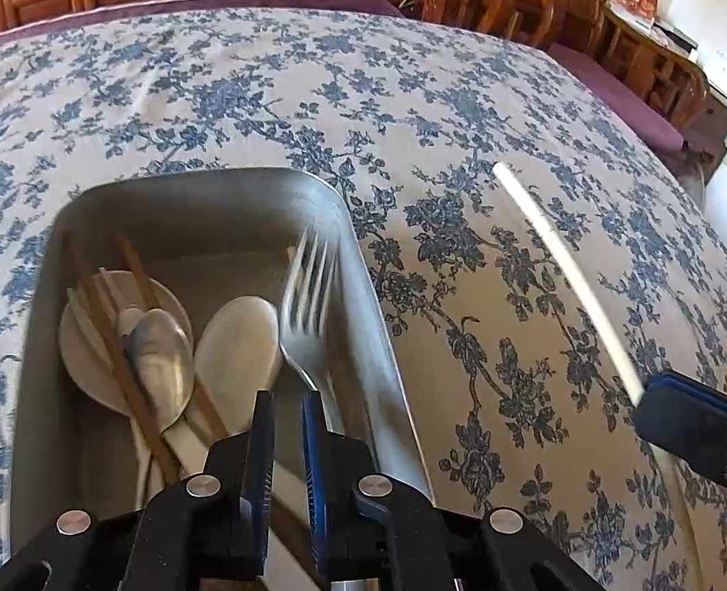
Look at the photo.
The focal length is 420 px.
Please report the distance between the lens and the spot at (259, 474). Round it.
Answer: 8 cm
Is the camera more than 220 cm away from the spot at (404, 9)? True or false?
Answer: false
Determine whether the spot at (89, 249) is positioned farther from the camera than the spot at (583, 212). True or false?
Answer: false
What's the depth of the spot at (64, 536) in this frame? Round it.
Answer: 5 cm
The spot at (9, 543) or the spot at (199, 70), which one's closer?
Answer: the spot at (9, 543)
